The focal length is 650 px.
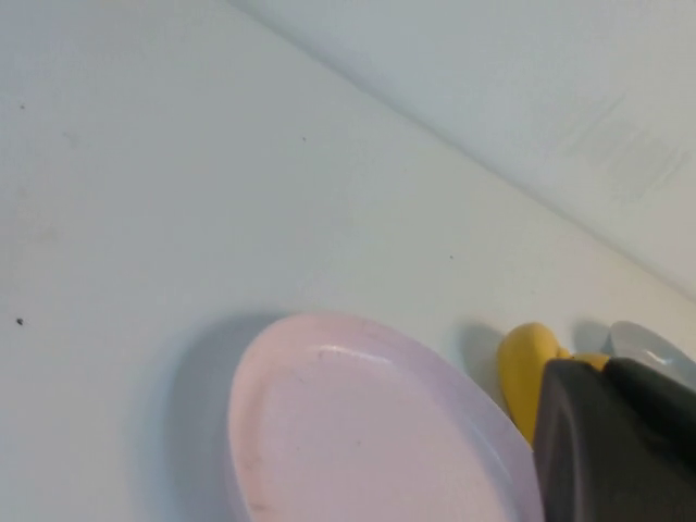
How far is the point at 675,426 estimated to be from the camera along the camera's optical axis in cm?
8.7

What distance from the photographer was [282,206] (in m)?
0.44

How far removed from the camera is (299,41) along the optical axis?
70.5 centimetres

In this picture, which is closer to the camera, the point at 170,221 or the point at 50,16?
the point at 170,221

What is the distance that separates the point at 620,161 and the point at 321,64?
377 millimetres

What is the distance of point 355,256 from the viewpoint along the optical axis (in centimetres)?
44.0

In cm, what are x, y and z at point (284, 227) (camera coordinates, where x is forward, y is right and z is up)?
(41.6, -3.8, 2.7)

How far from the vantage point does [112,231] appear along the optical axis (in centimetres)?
32.4

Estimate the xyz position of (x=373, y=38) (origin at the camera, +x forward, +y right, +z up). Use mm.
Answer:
(702, 32, 246)

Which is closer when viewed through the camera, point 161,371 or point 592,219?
point 161,371

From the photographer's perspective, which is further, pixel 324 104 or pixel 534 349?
pixel 324 104

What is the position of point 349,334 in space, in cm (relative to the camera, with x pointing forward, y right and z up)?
(34.6, 0.3, -3.4)

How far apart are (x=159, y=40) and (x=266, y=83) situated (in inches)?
3.95

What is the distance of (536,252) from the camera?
2.106ft

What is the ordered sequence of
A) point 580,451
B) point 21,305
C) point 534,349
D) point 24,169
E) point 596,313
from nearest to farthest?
1. point 580,451
2. point 21,305
3. point 24,169
4. point 534,349
5. point 596,313

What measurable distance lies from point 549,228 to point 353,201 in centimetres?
31.0

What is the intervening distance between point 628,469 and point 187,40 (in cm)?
55.0

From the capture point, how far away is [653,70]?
0.72 meters

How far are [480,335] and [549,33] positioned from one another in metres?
0.40

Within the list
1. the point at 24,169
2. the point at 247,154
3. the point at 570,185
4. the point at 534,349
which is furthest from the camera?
the point at 570,185

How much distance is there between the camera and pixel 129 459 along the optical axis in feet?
0.78

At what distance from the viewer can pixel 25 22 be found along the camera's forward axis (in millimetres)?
427

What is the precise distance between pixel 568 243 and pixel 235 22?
16.51 inches
